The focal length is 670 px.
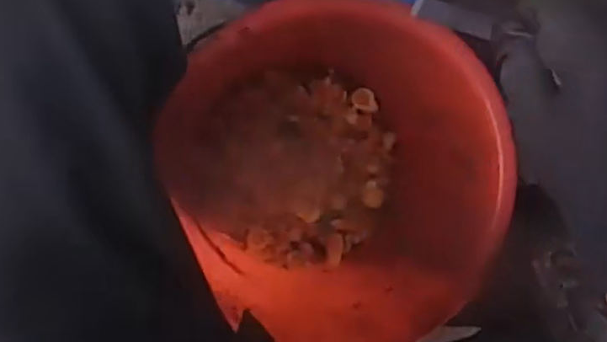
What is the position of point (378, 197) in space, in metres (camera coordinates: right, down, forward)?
(0.090, 0.032, 0.801)

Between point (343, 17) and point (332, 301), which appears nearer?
point (343, 17)

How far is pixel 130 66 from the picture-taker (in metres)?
0.356

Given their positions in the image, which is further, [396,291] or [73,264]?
[396,291]

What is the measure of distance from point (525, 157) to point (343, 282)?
1.388ft

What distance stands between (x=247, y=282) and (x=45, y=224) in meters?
0.367

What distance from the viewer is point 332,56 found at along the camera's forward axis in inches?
30.50

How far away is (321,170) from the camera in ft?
2.601

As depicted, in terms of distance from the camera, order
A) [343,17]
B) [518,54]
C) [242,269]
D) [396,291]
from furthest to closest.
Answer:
[242,269] → [396,291] → [343,17] → [518,54]

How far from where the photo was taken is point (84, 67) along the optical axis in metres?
0.334

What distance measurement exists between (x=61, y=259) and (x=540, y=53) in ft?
0.869

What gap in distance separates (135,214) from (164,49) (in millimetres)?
94

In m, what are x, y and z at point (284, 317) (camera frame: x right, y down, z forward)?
(-0.018, 0.140, 0.642)

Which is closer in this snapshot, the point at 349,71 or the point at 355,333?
the point at 355,333

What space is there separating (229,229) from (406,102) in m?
0.247

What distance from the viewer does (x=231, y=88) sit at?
29.87 inches

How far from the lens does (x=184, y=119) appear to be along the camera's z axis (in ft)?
2.437

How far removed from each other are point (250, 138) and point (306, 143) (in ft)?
0.215

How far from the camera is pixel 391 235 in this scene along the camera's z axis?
778 mm

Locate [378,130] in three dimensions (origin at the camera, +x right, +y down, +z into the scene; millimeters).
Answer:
(88, -47, 790)

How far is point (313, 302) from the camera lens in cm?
68.2

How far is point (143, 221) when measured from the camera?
14.82 inches

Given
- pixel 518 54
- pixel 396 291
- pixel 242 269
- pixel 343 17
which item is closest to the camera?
pixel 518 54
